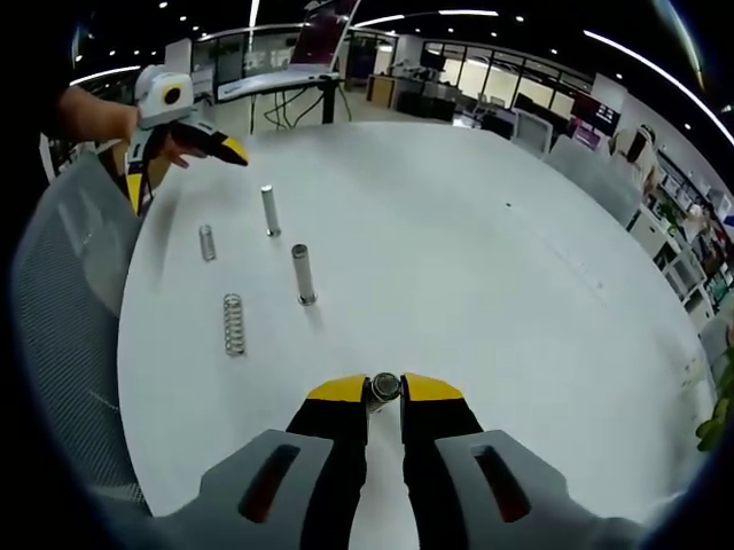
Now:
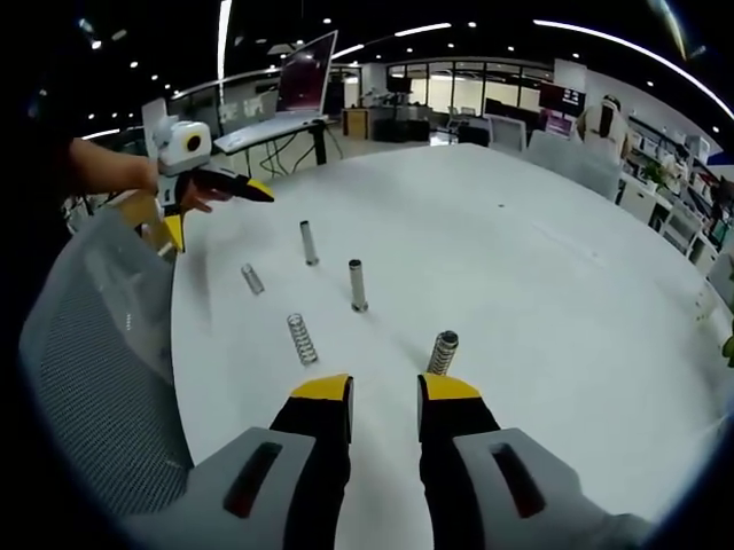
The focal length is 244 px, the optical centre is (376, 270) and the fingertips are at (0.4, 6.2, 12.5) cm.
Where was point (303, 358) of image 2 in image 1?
[230, 347]
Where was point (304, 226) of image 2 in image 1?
[267, 194]
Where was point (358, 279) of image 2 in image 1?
[303, 268]
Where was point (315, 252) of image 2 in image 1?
[278, 223]
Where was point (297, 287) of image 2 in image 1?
[250, 260]
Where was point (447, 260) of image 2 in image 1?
[429, 259]
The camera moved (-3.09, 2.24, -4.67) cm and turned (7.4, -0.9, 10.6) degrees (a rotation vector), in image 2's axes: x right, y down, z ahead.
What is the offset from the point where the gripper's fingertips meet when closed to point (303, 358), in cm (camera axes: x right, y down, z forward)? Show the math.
Same point in image 1: (230, 347)
Lens distortion: too large to triangulate
Depth: about 19.7 cm
Right of the camera: about -6.4 cm
Down from the camera: about 7.7 cm
From the fingertips = (right, down, depth) - fingertips = (-6.4, 7.7, 19.7) - (0.4, 6.2, 12.5) = (-6.8, 1.5, 7.2) cm
Between the fingers? no
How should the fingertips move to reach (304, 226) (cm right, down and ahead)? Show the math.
Same point in image 1: (267, 194)
Lens distortion: too large to triangulate
Depth: about 26.4 cm
Right of the camera: about -8.2 cm
Down from the camera: about -5.0 cm
From the fingertips = (right, down, depth) - fingertips = (-8.2, -5.0, 26.4) - (0.4, 6.2, 12.5) = (-8.6, -11.2, 13.9) cm
Between the fingers? no
